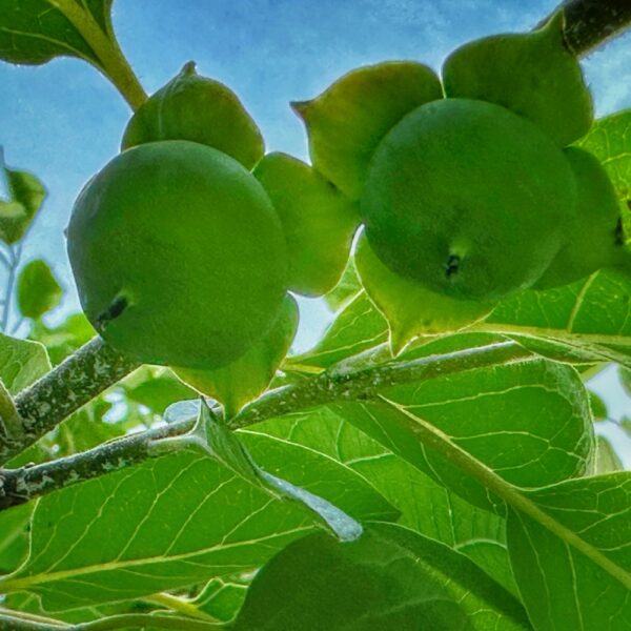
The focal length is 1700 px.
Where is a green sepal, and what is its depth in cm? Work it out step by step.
Pixel: (525, 79)
Endpoints: (453, 52), (591, 103)
Span in pixels = √((591 - 453)² + (103 - 52)²) = 147 px
Real span ≈ 2.5 cm
Depth = focal length · real span / span in pixels = 1700 · 2.5 / 147 = 28.9 cm
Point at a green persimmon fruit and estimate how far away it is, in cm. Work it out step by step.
Pixel: (177, 255)
Endpoints: (122, 154), (233, 360)
Span in pixels = √((233 - 122)² + (360 - 154)²) = 234 px
Real span ≈ 3.8 cm
Depth = focal length · real span / span in pixels = 1700 · 3.8 / 234 = 27.6 cm
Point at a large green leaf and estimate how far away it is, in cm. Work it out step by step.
Pixel: (401, 487)
Endpoints: (287, 415), (514, 586)
Span in pixels = √((514 - 287)² + (586 - 415)²) = 284 px
Real span ≈ 7.1 cm
Depth = focal length · real span / span in pixels = 1700 · 7.1 / 284 = 42.5 cm
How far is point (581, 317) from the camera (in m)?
0.342
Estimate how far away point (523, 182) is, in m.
0.275
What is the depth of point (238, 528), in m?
0.403
